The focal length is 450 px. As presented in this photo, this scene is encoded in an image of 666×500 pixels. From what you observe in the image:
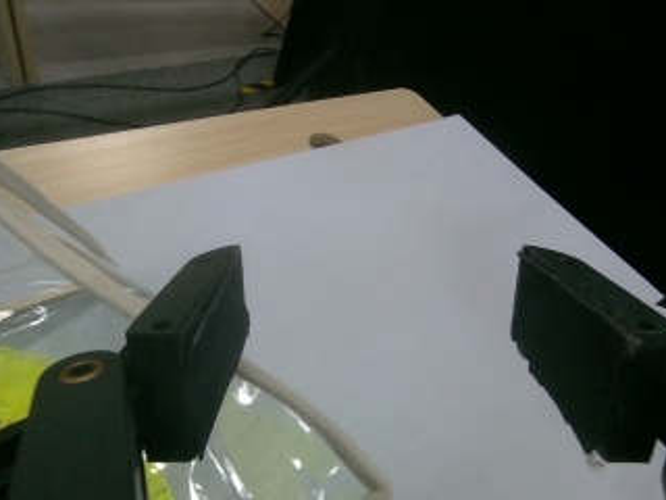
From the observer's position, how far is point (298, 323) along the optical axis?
1.229ft

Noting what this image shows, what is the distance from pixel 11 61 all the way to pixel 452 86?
130.3 cm

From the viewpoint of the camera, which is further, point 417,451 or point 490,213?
point 490,213

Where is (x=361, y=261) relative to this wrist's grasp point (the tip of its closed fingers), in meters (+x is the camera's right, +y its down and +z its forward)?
(0.017, 0.004, 0.329)

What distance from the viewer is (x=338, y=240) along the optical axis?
45.0 centimetres

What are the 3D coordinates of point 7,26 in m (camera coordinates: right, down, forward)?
(-0.909, -0.625, 1.255)

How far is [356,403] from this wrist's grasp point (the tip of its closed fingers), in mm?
259

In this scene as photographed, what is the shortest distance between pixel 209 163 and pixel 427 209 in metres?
0.25

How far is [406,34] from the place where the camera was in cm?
142.0

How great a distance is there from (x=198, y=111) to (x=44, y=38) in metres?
0.54

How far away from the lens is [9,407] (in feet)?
0.81

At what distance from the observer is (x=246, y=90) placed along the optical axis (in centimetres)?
174.7

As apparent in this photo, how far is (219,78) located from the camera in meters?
1.75

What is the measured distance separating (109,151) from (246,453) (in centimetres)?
32.5

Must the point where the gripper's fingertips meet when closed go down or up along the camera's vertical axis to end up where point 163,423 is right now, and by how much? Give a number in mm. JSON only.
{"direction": "down", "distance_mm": 19}

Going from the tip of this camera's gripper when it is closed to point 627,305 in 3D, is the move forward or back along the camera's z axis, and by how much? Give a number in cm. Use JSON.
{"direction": "back", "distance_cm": 3.8}

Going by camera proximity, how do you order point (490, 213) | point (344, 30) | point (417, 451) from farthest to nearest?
1. point (344, 30)
2. point (490, 213)
3. point (417, 451)

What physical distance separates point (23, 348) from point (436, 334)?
1.053 ft

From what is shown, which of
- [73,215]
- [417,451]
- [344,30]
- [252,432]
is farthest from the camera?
[344,30]

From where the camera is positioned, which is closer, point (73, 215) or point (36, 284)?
point (36, 284)

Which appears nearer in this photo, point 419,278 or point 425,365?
point 425,365

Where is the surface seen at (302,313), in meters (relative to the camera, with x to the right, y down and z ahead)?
(-0.025, 0.054, 0.383)

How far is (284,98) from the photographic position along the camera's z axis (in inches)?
63.63

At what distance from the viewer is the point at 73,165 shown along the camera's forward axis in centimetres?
42.4

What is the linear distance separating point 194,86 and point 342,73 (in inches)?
21.48

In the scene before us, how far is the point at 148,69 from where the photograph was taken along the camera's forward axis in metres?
1.64

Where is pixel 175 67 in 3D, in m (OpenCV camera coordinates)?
(-0.589, -0.684, 1.691)
